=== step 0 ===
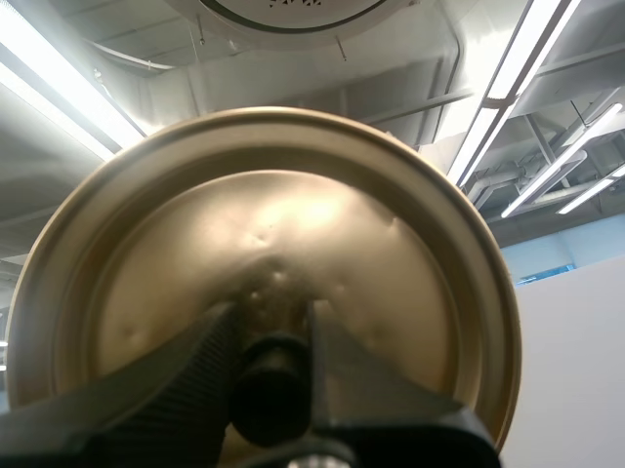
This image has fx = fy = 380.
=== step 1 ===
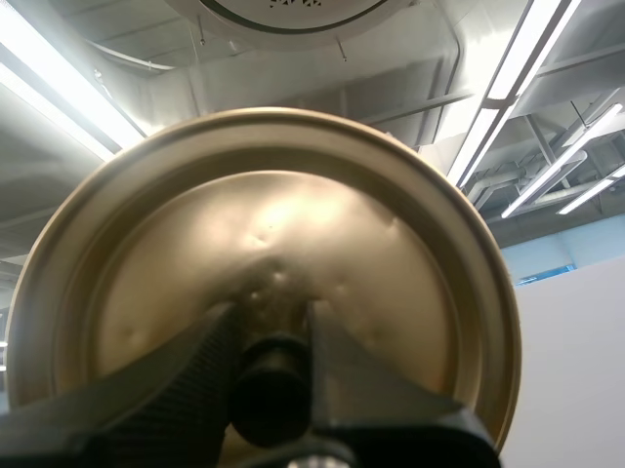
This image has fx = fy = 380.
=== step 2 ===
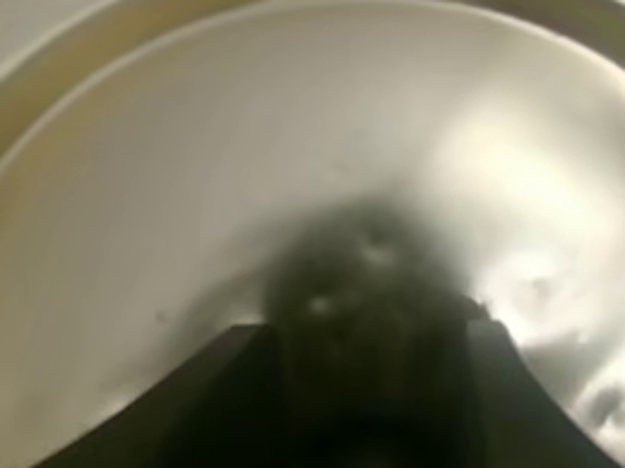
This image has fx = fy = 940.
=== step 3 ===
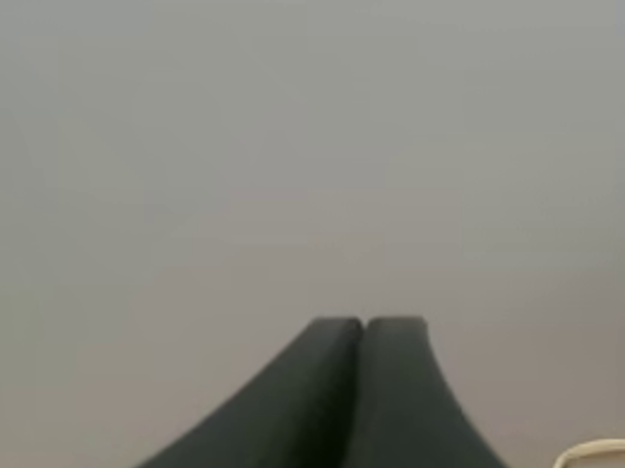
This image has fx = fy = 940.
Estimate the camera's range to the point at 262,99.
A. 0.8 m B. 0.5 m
B. 0.5 m
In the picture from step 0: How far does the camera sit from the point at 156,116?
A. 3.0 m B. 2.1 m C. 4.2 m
B. 2.1 m
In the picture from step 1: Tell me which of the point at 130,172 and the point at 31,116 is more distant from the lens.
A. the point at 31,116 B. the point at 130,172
A. the point at 31,116
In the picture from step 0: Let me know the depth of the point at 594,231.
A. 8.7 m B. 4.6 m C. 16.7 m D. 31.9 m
B. 4.6 m
